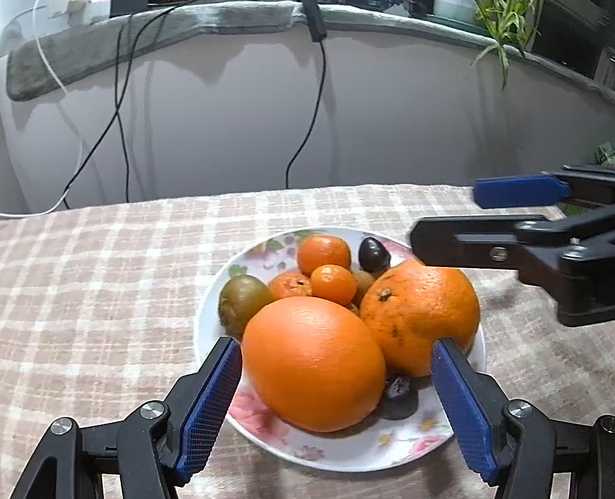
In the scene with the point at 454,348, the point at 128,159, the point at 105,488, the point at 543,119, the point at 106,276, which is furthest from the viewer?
the point at 543,119

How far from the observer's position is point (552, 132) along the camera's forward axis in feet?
1.774

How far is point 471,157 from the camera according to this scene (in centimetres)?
55.9

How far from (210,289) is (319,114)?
1.133 ft

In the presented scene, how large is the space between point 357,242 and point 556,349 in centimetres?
19.2

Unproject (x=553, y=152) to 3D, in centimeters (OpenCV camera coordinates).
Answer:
(53.7, -22.0, 57.8)

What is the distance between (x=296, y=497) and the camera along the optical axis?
14.3 centimetres

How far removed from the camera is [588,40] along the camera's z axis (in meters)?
1.018

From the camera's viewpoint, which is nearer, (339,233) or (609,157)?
(339,233)

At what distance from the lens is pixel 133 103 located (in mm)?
391

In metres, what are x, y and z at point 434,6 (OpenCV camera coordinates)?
(0.217, -0.442, 0.460)

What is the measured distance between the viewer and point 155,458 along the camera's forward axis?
0.060 metres

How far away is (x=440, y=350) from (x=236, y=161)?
0.442 metres

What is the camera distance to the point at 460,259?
0.366ft

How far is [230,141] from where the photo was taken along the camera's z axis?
46.4cm

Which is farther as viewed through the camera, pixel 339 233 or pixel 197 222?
pixel 197 222

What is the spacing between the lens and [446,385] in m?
0.097

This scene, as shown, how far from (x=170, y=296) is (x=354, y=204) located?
20.4cm

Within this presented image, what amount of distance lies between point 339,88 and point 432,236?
1.284 ft

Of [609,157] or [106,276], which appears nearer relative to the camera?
[106,276]

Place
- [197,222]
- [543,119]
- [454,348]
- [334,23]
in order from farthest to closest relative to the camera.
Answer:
1. [543,119]
2. [334,23]
3. [197,222]
4. [454,348]

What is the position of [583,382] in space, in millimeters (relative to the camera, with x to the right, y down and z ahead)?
(219, 108, 187)

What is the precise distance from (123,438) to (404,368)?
146 millimetres
